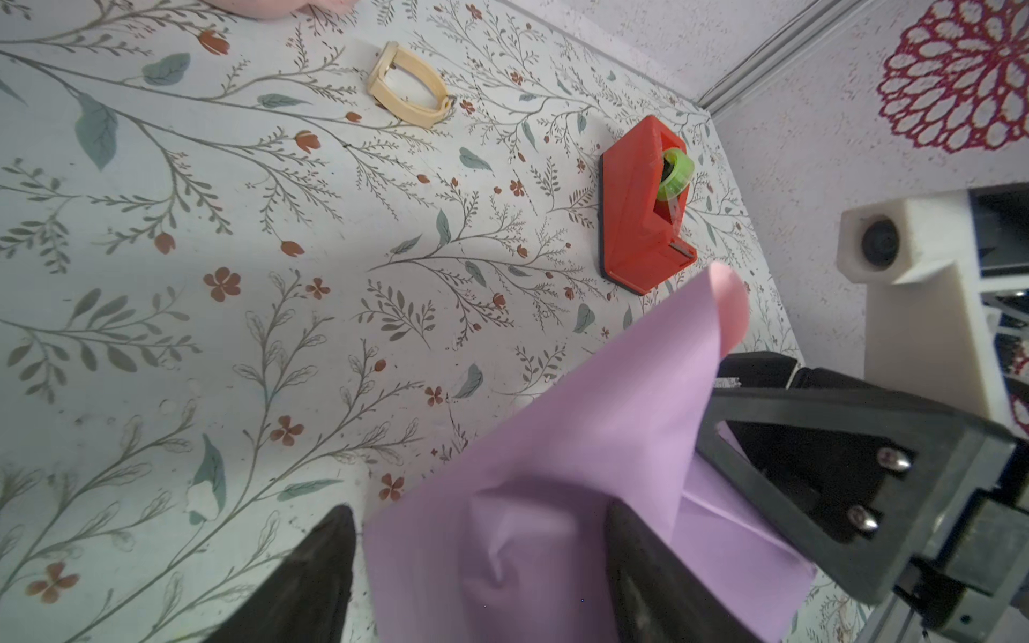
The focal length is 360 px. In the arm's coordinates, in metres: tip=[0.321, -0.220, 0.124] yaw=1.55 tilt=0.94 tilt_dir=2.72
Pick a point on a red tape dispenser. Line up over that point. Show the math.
Red tape dispenser: pixel (645, 166)
Going straight down, the gripper lands at: (370, 497)
Gap right in the image ≈ 0.216 m
Gap up in the image ≈ 0.264 m
Image right, in the arm's axes = (cos(yaw), sin(yaw)) = (cos(1.55), sin(1.55)) = (0.021, 1.000)
Image up, in the arm's axes = (-sin(yaw), cos(yaw)) = (-1.000, 0.021)
Move = gap right × image right + gap up × image up = 0.216 × (0.021, 1.000) + 0.264 × (-1.000, 0.021) = (-0.259, 0.222) m
Goal = tip + move = (0.321, -0.220) + (-0.259, 0.222) = (0.062, 0.002) m
Length of the move = √((-0.259)² + 0.222²) = 0.341 m
Lined up already (within 0.02 m)? 0.341 ≥ 0.02, so no
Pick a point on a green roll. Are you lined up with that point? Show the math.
Green roll: pixel (677, 175)
Going straight down, the gripper lands at: (370, 497)
Gap right in the image ≈ 0.237 m
Gap up in the image ≈ 0.250 m
Image right, in the arm's axes = (cos(yaw), sin(yaw)) = (cos(1.55), sin(1.55)) = (0.021, 1.000)
Image up, in the arm's axes = (-sin(yaw), cos(yaw)) = (-1.000, 0.021)
Move = gap right × image right + gap up × image up = 0.237 × (0.021, 1.000) + 0.250 × (-1.000, 0.021) = (-0.245, 0.242) m
Goal = tip + move = (0.321, -0.220) + (-0.245, 0.242) = (0.076, 0.022) m
Length of the move = √((-0.245)² + 0.242²) = 0.344 m
Lined up (within 0.02 m)? 0.344 ≥ 0.02, so no
